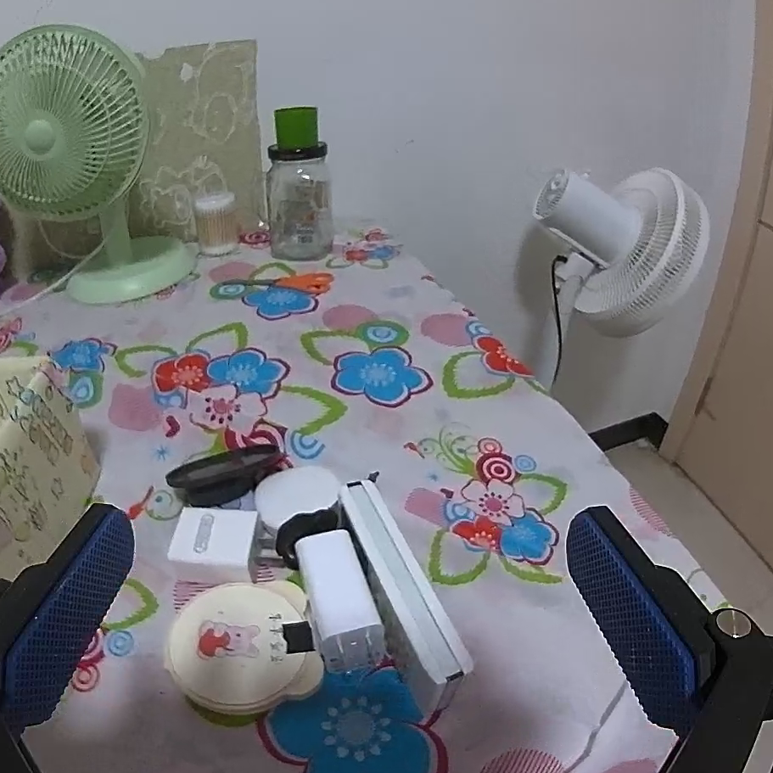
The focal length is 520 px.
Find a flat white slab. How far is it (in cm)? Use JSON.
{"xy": [409, 586], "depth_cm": 21.7}
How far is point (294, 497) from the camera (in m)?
0.29
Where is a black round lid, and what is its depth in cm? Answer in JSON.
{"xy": [222, 472], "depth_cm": 28.8}
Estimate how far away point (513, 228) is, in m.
0.86
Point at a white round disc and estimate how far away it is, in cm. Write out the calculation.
Pixel: (299, 497)
Endpoints: (257, 512), (335, 475)
Apparent size = sqrt((335 - 257)^2 + (512 - 475)^2) = 86 px
Actual size: about 5.2 cm
Depth = focal length * actual size / apparent size = 520 * 5.2 / 86 = 31.4 cm
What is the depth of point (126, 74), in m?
0.41
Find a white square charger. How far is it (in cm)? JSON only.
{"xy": [214, 540], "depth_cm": 26.0}
